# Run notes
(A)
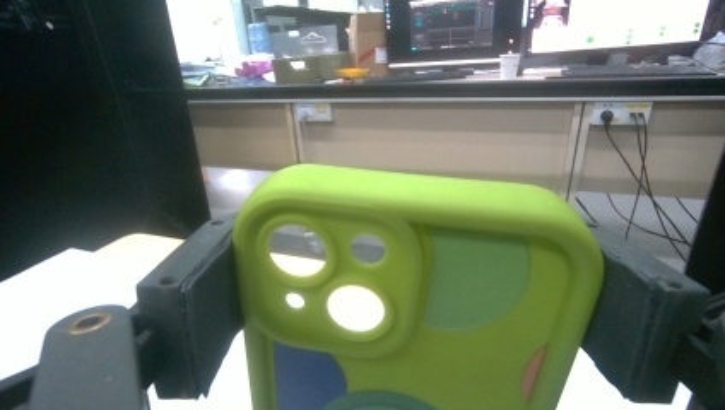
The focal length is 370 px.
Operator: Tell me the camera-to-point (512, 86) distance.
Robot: Approximately 103.3 cm
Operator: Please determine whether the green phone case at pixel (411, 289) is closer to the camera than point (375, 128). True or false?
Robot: True
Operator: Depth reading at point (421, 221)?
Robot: Approximately 7.4 cm
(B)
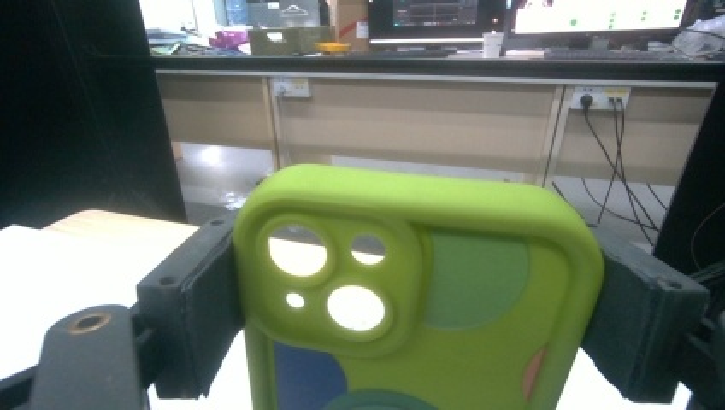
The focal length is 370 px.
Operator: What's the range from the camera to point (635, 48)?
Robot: Approximately 155.0 cm
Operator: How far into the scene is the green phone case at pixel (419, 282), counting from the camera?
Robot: Approximately 7.9 cm
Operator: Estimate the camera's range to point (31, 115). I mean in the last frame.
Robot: Approximately 121.9 cm
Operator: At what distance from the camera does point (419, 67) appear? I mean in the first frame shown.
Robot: Approximately 184.0 cm
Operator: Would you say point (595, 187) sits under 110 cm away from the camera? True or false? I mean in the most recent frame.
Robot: False
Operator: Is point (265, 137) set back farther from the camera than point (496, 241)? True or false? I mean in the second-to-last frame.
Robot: True
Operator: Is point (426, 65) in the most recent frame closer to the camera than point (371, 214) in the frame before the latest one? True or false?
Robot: False
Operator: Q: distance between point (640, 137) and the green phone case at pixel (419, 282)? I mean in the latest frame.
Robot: Approximately 159.7 cm
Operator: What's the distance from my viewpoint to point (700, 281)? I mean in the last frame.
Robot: Approximately 98.2 cm
